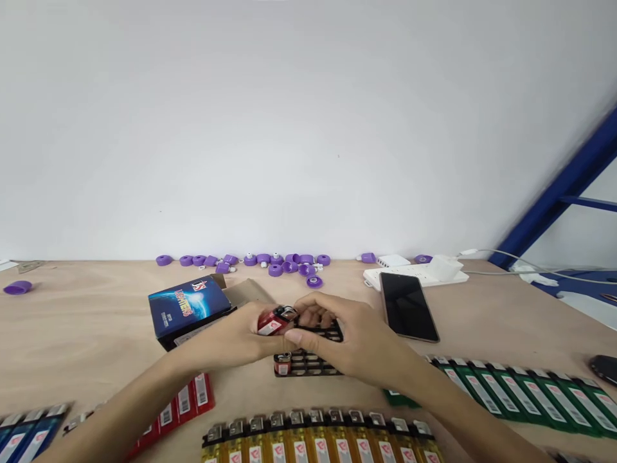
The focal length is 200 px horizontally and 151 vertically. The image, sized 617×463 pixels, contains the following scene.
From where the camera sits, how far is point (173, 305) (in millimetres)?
312

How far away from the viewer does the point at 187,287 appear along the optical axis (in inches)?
14.06

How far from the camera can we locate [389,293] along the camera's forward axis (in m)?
1.449

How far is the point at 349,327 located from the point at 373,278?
33.3 cm

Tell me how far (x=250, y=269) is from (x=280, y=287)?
0.382 ft

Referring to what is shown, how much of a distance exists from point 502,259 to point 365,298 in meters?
0.471

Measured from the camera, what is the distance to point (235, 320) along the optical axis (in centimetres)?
20.3

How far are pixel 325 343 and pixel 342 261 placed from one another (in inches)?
16.96

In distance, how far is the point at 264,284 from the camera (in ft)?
1.592

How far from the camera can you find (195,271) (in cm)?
52.2

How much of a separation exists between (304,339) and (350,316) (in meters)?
0.052

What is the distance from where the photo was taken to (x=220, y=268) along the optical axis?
0.499 m

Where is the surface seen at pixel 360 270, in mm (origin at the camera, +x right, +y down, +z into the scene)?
(136, 141, 584)

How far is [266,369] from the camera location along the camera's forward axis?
30.4 centimetres

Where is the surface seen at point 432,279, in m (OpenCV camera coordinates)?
(0.286, 0.149, 0.537)

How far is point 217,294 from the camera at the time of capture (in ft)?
1.152

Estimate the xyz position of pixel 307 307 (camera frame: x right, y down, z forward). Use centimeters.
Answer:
(-0.3, 12.0, 24.4)
